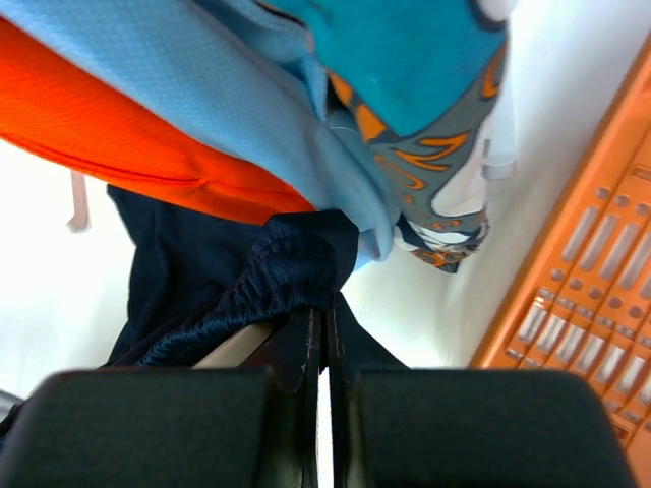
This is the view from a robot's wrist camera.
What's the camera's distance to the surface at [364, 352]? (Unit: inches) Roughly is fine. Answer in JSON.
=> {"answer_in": 3}
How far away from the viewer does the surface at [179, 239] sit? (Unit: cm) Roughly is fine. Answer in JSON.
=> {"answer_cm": 45}
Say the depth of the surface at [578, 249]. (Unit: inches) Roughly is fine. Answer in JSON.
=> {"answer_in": 13}
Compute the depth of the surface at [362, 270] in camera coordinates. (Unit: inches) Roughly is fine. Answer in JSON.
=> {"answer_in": 16}
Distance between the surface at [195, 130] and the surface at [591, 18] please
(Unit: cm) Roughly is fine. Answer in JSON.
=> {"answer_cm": 40}
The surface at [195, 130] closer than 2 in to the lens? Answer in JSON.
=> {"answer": false}
